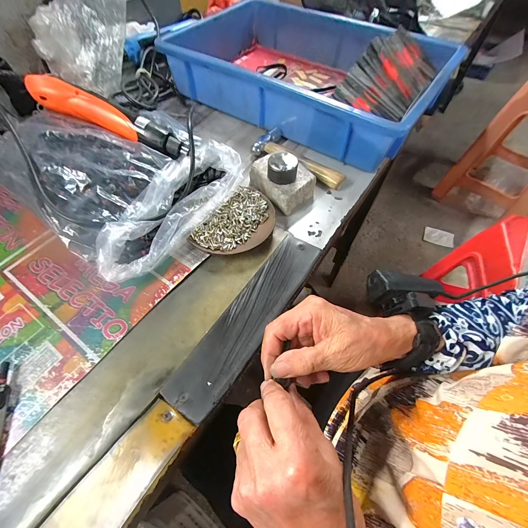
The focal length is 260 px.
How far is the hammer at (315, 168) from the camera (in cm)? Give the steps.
Edge pixels: (254, 142), (345, 179)
Physical span across the line of sight ~ 15.0 cm
Span in pixels = sqrt((345 - 254)**2 + (179 - 142)**2) = 98 px
Distance = focal length * physical span / span in pixels = 260 * 15.0 / 98 = 39.8 cm
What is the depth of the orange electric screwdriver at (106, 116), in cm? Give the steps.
Edge pixels: (23, 80), (186, 152)
Physical span across the line of sight ~ 23.4 cm
Span in pixels = sqrt((186 - 23)**2 + (152 - 80)**2) = 178 px
Distance = focal length * physical span / span in pixels = 260 * 23.4 / 178 = 34.2 cm
